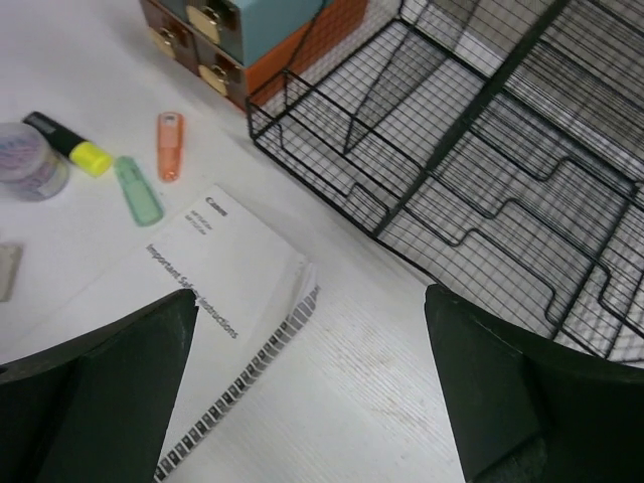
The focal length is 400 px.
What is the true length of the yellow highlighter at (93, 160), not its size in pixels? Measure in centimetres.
11cm
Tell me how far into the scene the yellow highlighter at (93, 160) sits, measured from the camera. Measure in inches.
16in
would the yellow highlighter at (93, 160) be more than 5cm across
no
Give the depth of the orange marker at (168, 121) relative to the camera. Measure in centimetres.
44cm
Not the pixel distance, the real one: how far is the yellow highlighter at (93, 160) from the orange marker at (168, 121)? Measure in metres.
0.09m
